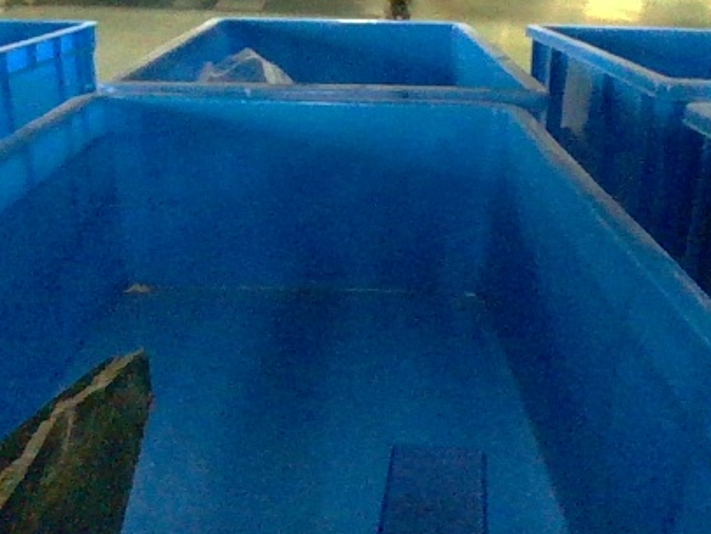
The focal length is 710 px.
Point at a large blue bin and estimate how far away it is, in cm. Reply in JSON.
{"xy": [340, 67], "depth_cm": 95.9}
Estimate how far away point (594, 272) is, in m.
0.316
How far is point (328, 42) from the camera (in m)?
0.949
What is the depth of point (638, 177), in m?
0.623
